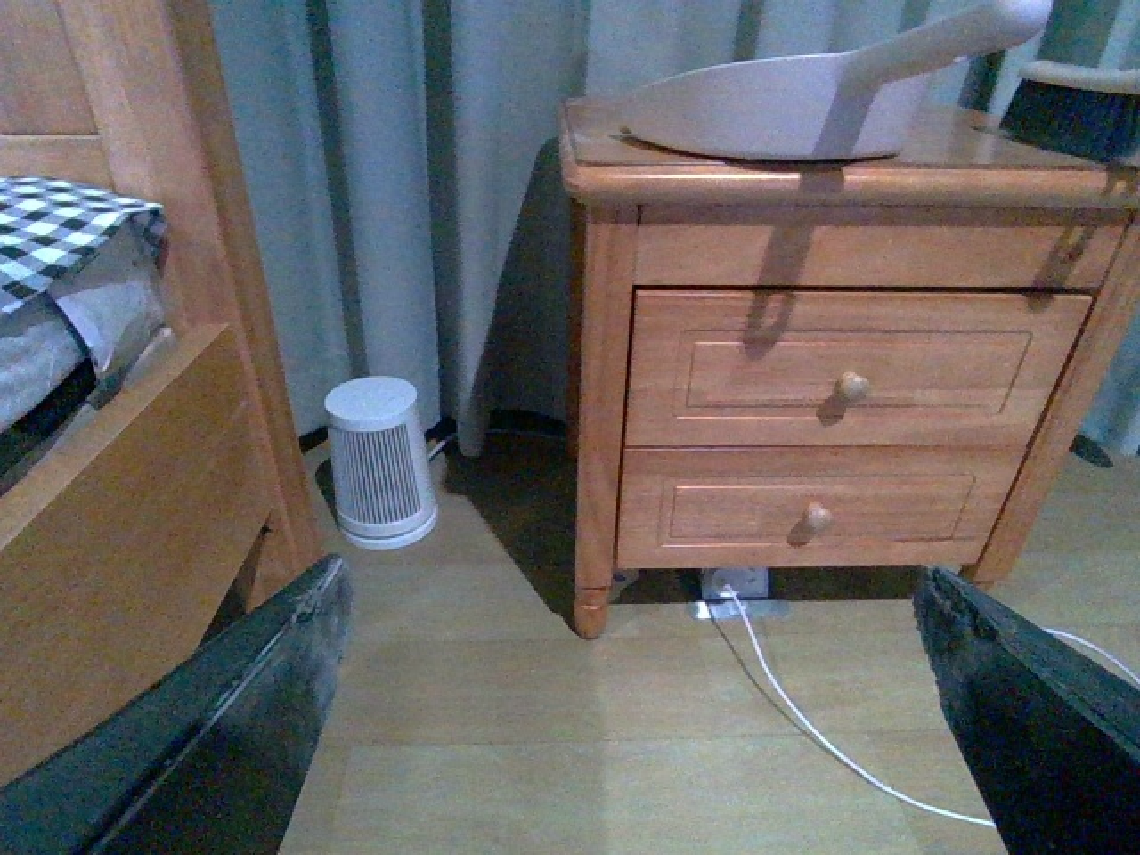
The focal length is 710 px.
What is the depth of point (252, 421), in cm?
57.6
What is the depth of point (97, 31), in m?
0.429
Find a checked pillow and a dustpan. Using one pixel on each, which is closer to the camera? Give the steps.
Checked pillow: at (63, 223), depth ≈ 40.6 cm
Dustpan: at (782, 104), depth ≈ 47.9 cm
Depths: 40.6 < 47.9
Closer: checked pillow
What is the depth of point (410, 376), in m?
0.911
